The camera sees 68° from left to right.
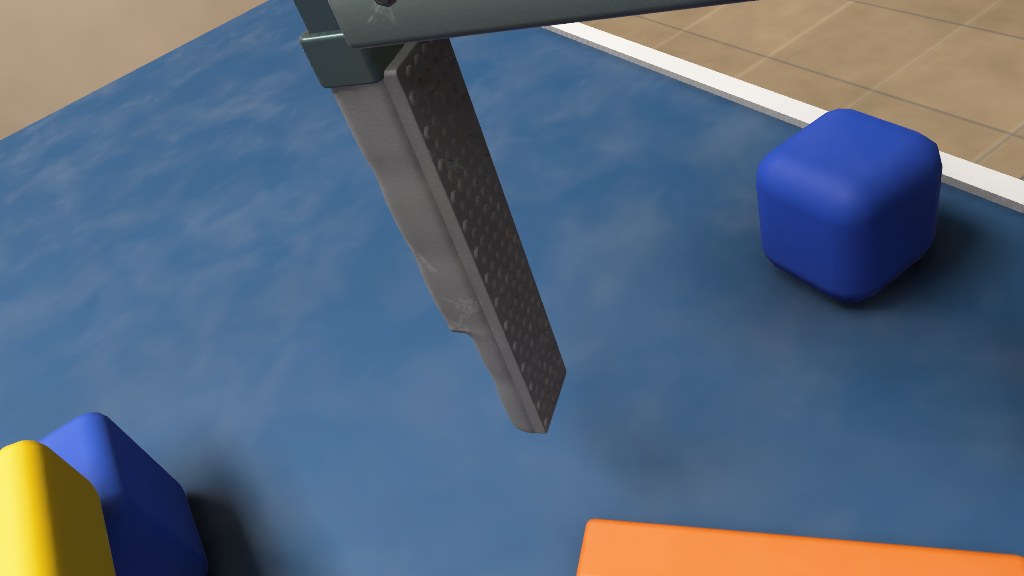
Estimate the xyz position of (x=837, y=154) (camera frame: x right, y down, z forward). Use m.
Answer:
(0.110, -0.045, 0.259)

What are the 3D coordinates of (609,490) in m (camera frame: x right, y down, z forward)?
(0.033, 0.068, 0.256)

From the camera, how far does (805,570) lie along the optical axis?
21.1 cm

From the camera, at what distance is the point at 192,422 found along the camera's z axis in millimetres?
341

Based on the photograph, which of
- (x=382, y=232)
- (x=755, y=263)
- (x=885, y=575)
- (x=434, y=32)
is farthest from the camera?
(x=382, y=232)

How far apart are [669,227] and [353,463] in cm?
16.9

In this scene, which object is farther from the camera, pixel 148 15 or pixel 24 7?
pixel 148 15

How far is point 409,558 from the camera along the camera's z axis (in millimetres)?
260

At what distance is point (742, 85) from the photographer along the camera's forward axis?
397mm

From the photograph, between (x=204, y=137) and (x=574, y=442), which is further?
(x=204, y=137)

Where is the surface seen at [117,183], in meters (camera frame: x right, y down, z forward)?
(-0.282, -0.075, 0.545)

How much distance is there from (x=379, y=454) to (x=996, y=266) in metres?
0.238

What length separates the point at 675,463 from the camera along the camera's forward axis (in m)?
0.256

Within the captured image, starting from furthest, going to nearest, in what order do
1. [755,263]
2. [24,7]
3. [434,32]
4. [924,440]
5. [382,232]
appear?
[24,7] > [382,232] > [755,263] > [924,440] > [434,32]

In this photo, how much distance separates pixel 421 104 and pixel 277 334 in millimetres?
241

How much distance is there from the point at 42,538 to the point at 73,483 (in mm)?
33

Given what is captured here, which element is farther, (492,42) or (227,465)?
(492,42)

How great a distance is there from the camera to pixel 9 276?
0.492m

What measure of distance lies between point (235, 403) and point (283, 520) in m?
0.075

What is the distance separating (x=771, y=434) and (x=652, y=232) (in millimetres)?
117

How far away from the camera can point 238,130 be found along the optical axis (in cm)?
55.0

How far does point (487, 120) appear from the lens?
456mm

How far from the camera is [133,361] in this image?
0.386 m
